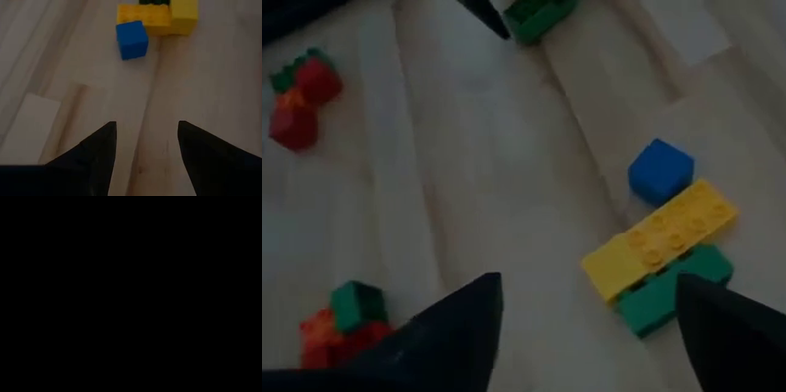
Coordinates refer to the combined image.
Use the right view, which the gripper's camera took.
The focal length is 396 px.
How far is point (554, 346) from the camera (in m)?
0.250
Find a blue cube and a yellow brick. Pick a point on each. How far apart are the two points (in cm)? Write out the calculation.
Blue cube: at (660, 169), depth ~ 24.5 cm
Yellow brick: at (660, 240), depth ~ 23.6 cm
Gap across the image ~ 4.4 cm
Depth gap = 24.5 - 23.6 = 0.9 cm
Total distance = sqrt(gap across the image**2 + depth gap**2) = sqrt(4.4**2 + 0.9**2) = 4.5 cm
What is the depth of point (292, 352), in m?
0.303
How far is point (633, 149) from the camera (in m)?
0.290
